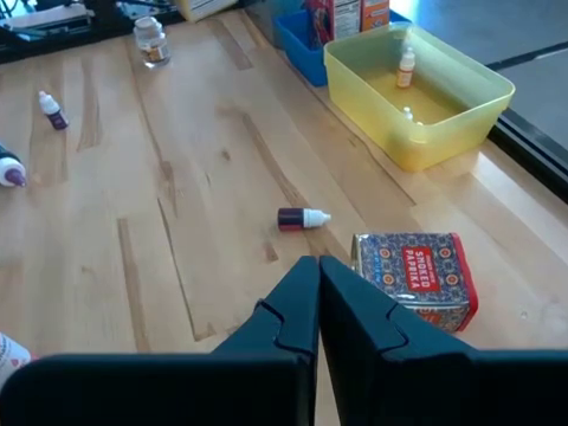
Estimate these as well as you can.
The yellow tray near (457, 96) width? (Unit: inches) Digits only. 8.1
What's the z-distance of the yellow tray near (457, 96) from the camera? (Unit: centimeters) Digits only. 45.0
